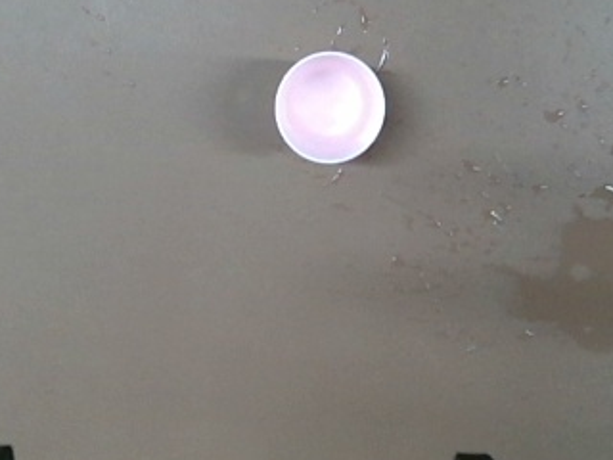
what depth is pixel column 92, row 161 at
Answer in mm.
609
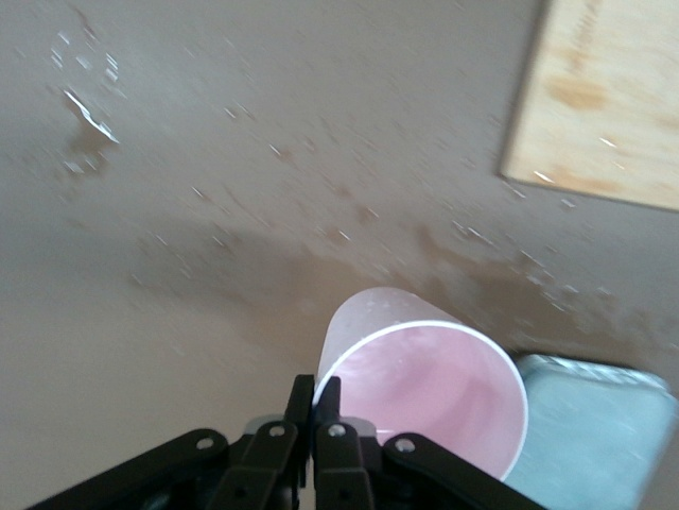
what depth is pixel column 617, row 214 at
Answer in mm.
355
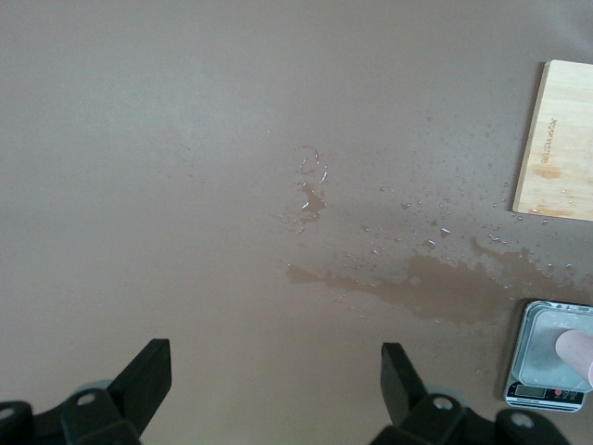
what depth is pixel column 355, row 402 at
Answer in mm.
668
